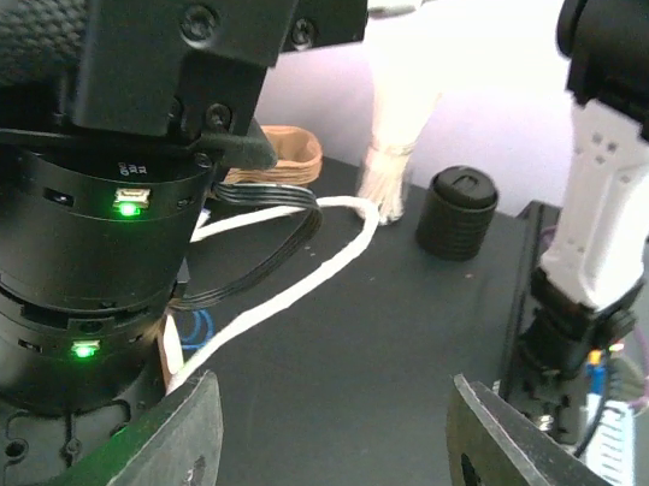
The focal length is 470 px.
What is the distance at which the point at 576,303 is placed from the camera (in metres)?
0.402

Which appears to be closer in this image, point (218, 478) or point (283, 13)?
point (283, 13)

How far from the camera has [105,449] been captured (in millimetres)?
63

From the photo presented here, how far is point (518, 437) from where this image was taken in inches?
2.61

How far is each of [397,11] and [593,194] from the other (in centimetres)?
26.0

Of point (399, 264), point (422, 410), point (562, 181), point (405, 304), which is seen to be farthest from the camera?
point (562, 181)

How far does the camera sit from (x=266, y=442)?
0.420 meters

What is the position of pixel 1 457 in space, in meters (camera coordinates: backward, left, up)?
(-0.143, 0.098, -0.065)

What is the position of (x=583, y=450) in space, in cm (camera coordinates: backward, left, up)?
(-42.8, -24.0, -19.2)

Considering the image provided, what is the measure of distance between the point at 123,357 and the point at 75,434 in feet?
0.110

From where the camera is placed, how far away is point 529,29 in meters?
0.598

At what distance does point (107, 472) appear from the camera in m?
0.058

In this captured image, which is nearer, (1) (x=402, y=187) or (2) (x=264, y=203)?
(2) (x=264, y=203)

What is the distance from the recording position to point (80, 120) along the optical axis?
7.8 centimetres

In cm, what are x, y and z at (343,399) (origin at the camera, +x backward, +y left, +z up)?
(-45.8, -1.9, -15.2)

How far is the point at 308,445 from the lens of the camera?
421 millimetres

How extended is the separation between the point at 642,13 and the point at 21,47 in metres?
0.260

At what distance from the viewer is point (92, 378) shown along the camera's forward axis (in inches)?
5.78

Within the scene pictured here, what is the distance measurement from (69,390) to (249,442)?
11.87 inches

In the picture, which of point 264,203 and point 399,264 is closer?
point 264,203

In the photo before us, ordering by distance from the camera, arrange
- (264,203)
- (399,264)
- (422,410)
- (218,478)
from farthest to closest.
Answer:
(399,264) > (422,410) > (218,478) > (264,203)

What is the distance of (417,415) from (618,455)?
191mm

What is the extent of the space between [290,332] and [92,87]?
455 millimetres
